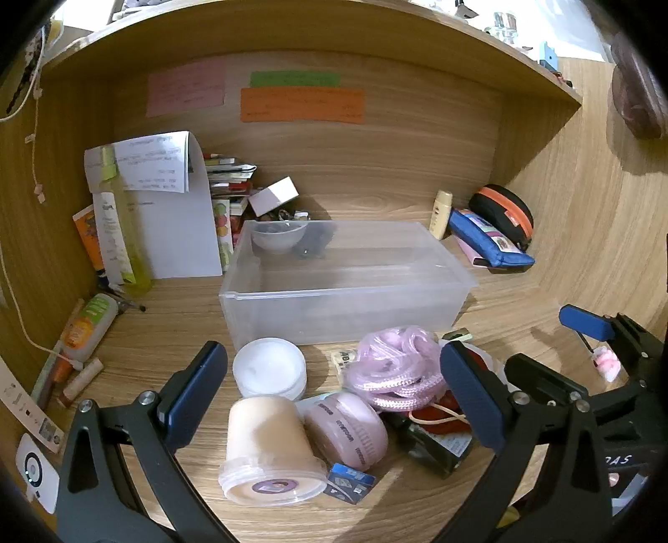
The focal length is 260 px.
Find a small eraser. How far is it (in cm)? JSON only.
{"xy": [272, 196], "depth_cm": 36.7}
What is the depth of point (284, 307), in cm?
22.1
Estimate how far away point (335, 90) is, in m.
0.353
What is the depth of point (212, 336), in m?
0.259
